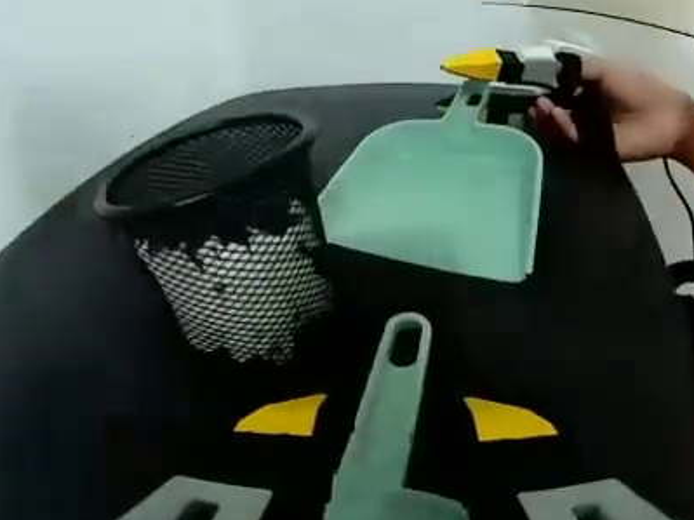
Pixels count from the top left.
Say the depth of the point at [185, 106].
Roughly 65.7 cm from the viewpoint.
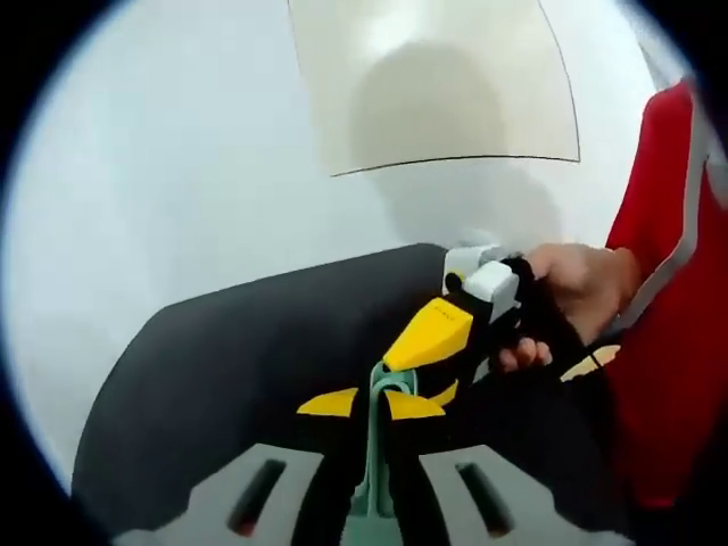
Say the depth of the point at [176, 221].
Roughly 36.4 cm from the viewpoint.
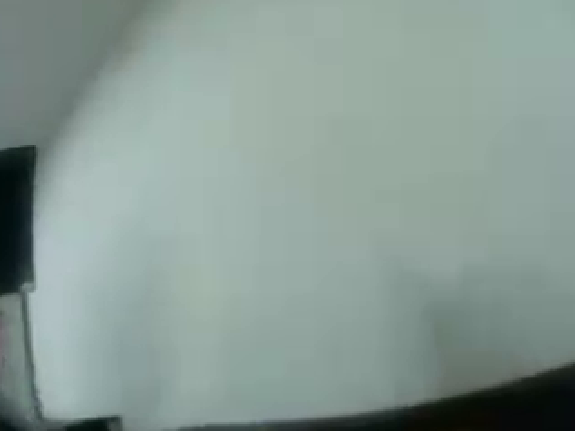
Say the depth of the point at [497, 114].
Roughly 57.5 cm from the viewpoint.
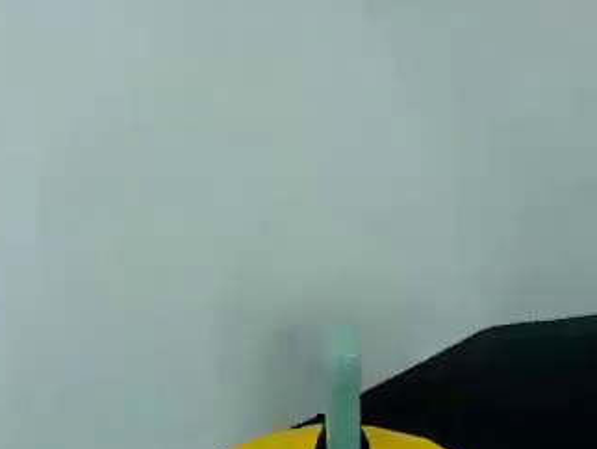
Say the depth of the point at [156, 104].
Roughly 64.8 cm from the viewpoint.
